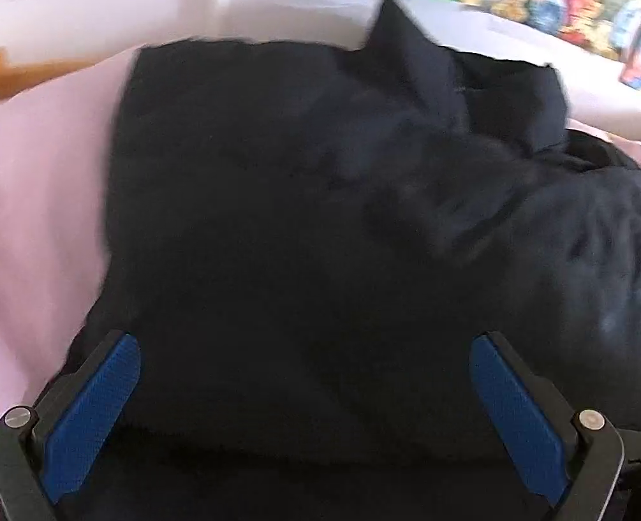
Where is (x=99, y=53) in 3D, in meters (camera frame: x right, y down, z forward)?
(-0.254, -0.233, 0.352)

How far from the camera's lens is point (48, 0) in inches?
11.32

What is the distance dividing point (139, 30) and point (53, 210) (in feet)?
1.027

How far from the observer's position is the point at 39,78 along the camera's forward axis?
328 millimetres

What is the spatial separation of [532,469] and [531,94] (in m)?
0.307

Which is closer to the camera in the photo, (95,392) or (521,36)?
(95,392)

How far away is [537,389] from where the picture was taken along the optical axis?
0.256 ft

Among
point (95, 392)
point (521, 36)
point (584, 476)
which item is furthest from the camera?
point (521, 36)

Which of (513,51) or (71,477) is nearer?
(71,477)

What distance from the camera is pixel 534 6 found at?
0.331 metres

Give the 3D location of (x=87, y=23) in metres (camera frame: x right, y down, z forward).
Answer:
(-0.259, -0.260, 0.321)

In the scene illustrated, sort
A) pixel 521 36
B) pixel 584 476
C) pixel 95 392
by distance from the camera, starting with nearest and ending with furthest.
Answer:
1. pixel 584 476
2. pixel 95 392
3. pixel 521 36

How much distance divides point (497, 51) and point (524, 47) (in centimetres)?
3.9

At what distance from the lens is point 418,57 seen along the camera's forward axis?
0.274m

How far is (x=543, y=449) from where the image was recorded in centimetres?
6.5

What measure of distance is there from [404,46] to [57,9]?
38.1cm

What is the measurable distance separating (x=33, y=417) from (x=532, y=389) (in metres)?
0.111

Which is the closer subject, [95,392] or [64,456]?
[64,456]

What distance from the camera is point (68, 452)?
6.4cm

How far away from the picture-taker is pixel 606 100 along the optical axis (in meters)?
0.417

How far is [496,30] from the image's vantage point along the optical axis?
1.175 feet

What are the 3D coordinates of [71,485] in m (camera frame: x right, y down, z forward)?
(-0.051, 0.050, 0.061)

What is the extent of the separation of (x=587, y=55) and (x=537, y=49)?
0.085 m
